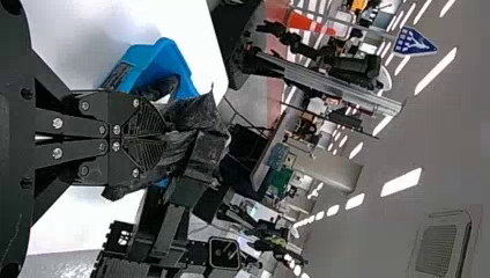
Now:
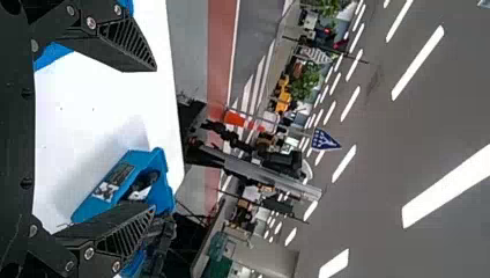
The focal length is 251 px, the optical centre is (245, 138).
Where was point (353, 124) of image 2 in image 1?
[459, 19]
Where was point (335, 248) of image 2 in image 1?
[406, 166]
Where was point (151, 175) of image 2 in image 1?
[170, 81]
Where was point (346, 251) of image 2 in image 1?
[417, 170]
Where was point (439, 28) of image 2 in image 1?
out of view
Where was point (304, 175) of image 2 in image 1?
[381, 85]
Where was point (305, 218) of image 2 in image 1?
[375, 133]
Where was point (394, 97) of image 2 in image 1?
out of view
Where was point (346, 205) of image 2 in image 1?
[427, 121]
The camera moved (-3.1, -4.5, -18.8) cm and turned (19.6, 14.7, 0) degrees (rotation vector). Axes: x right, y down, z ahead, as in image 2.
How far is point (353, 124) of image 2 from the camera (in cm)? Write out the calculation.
Match in image 1: (459, 19)
Lens distortion: small
Corrected for the turn = (459, 19) rotated by (-19.6, -14.7, 0) degrees = (354, 123)
Shift in x = 354 − 353 = 1 px, too small to triangulate
Estimated depth ≈ 628.7 cm
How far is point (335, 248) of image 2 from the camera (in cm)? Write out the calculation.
Match in image 1: (406, 166)
Lens distortion: small
Corrected for the turn = (406, 166) rotated by (-19.6, -14.7, 0) degrees = (337, 251)
Shift in y = 251 − 248 = 3 px, too small to triangulate
Estimated depth ≈ 458.4 cm
